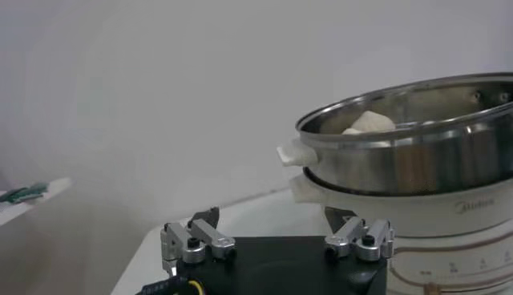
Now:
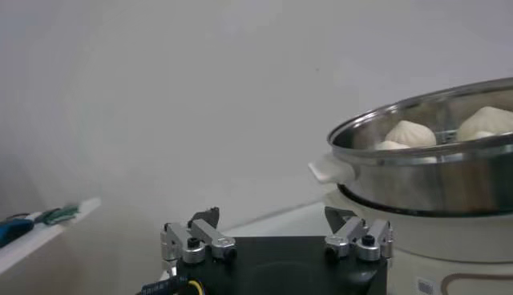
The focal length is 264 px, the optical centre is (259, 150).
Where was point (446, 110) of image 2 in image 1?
[405, 103]
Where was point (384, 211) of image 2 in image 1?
[341, 192]
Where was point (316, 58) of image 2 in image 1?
[292, 48]
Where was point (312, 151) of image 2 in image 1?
[285, 139]
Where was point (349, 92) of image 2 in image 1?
[323, 83]
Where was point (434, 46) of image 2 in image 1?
[403, 43]
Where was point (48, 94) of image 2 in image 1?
[11, 68]
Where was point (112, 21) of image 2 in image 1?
out of view
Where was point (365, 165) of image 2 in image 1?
[327, 149]
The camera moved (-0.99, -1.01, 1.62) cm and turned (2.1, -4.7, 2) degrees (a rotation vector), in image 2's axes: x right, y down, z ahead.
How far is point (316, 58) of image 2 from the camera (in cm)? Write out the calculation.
In image 1: (292, 48)
Lens distortion: small
Without the rotation = (292, 48) rotated by (-2.1, 4.7, -2) degrees = (310, 56)
Disparity in x = 310 − 316 = -6 px, too small to triangulate
Estimated depth ≈ 62.3 cm
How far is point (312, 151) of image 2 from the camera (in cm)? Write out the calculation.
In image 1: (285, 139)
Lens distortion: small
Without the rotation = (285, 139) rotated by (-2.1, 4.7, -2) degrees = (307, 147)
Disparity in x = 307 − 312 = -5 px, too small to triangulate
Estimated depth ≈ 67.1 cm
